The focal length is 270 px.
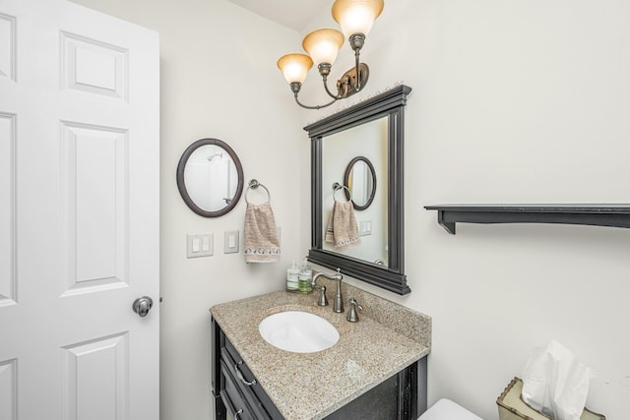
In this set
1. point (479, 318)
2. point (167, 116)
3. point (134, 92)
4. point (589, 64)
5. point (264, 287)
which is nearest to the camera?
point (589, 64)

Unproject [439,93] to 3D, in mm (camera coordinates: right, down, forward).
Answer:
(455, -424, 974)

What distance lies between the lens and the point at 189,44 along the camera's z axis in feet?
4.43

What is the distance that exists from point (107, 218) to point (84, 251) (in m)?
0.14

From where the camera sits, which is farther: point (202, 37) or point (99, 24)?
point (202, 37)

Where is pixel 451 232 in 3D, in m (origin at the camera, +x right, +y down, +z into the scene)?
(0.47, 0.08, 0.92)

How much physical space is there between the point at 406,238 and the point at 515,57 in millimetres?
680

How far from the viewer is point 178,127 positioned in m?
1.32

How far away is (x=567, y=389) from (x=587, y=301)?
22cm

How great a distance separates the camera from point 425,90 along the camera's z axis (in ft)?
3.34

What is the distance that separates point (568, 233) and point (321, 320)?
38.6 inches

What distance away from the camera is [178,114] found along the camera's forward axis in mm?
1322

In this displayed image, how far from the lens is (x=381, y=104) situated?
3.73ft

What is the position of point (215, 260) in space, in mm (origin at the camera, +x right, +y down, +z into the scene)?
(-536, 269, 1432)

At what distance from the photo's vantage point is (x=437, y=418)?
0.81m

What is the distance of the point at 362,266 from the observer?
4.10 feet

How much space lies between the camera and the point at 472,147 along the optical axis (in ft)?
2.92

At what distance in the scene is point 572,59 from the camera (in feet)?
2.25

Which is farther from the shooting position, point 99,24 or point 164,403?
point 164,403

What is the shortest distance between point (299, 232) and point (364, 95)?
2.95ft

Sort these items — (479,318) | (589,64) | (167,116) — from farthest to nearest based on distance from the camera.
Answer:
(167,116), (479,318), (589,64)

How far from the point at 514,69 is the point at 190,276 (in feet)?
5.09

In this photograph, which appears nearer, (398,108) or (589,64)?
(589,64)
